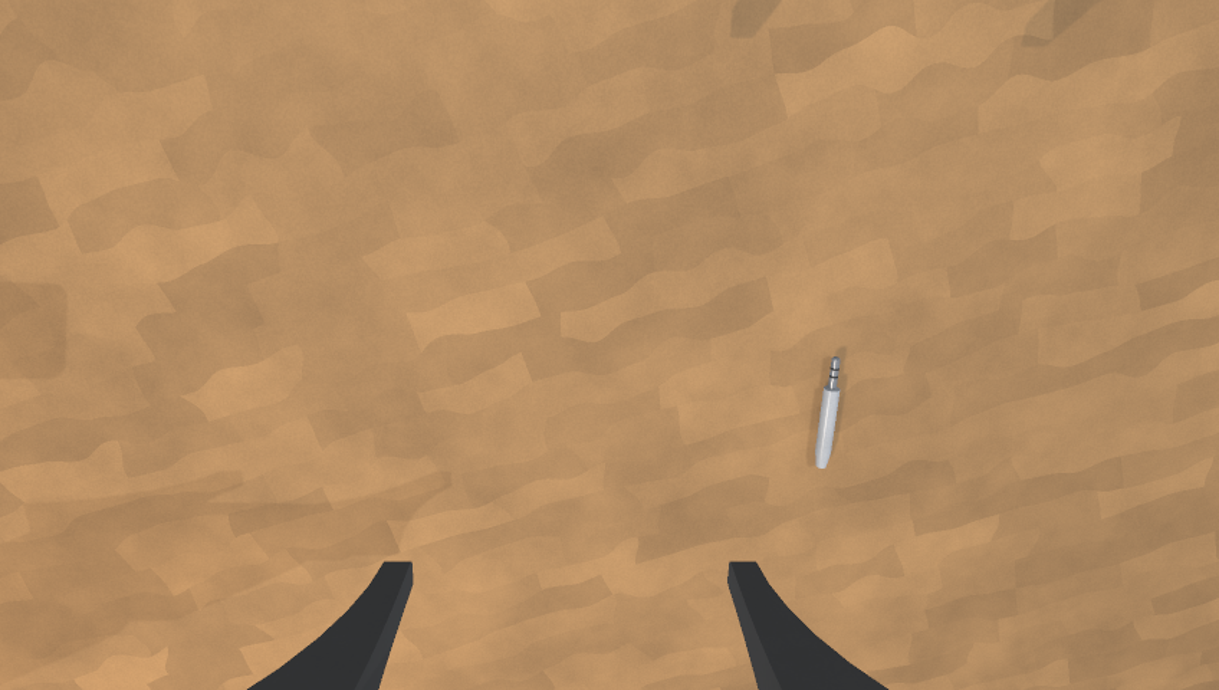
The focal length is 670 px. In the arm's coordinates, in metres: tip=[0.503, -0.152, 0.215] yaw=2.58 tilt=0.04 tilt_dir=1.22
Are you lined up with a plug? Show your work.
Plug: pixel (828, 416)
Spot straight below the gripper: (572, 368)
Offset right in the picture ≈ 0.108 m
Offset up in the picture ≈ -0.017 m
Picture right, in the arm's axes = (cos(yaw), sin(yaw)) = (cos(2.58), sin(2.58)) = (-0.846, 0.533)
Picture up, in the arm's axes = (-sin(yaw), cos(yaw)) = (-0.533, -0.846)
Move = offset right × picture right + offset up × picture up = 0.108 × (-0.846, 0.533) + (-0.017) × (-0.533, -0.846) = (-0.082, 0.072) m
Goal = tip + move = (0.503, -0.152) + (-0.082, 0.072) = (0.421, -0.080) m
Length of the move = √((-0.082)² + 0.072²) = 0.109 m
Lined up (within 0.02 m)? 0.109 ≥ 0.02, so no
